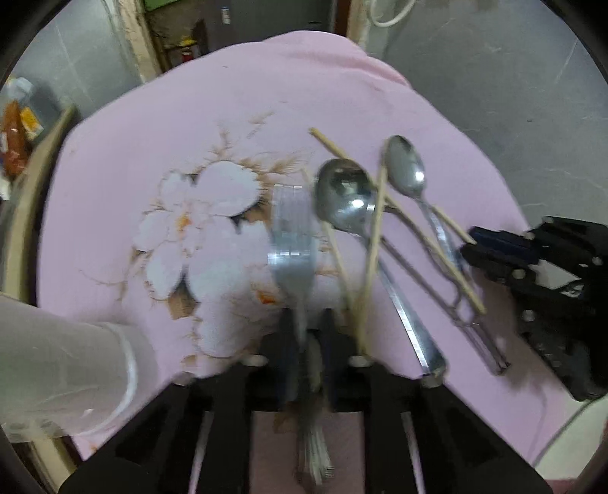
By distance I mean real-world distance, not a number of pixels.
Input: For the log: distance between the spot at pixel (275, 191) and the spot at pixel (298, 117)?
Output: About 8.5 cm
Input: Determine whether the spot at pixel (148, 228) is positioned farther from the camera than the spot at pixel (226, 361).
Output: Yes
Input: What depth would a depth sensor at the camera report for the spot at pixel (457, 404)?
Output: About 4.9 cm
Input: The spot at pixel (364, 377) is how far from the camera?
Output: About 6.9 cm
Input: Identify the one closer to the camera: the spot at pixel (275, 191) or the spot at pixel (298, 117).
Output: The spot at pixel (275, 191)
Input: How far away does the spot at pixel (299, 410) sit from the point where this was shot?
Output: About 10.0 cm
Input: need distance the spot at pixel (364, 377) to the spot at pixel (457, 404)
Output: About 3.3 cm
